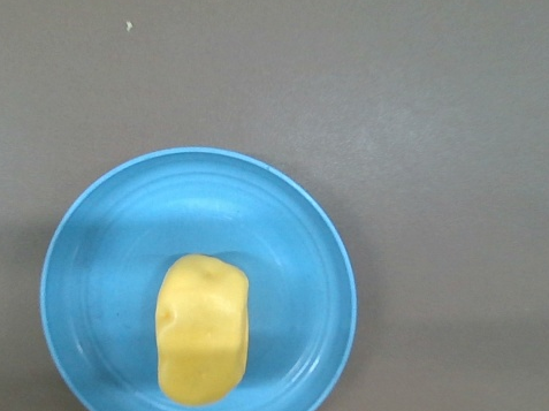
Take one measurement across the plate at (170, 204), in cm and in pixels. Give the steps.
Actual size ≈ 19.6 cm
Edge pixels: (40, 301), (356, 301)
Size in the image = 356 − 40 = 316 px
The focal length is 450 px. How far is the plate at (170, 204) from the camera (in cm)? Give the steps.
Distance from the camera = focal length × actual size ÷ size in the image = 450 × 19.6 ÷ 316 = 27.9 cm
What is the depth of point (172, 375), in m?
0.26
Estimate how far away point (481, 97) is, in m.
0.27
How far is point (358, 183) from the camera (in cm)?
28.1
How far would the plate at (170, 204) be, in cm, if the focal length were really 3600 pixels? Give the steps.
Distance from the camera = focal length × actual size ÷ size in the image = 3600 × 19.6 ÷ 316 = 223.3 cm
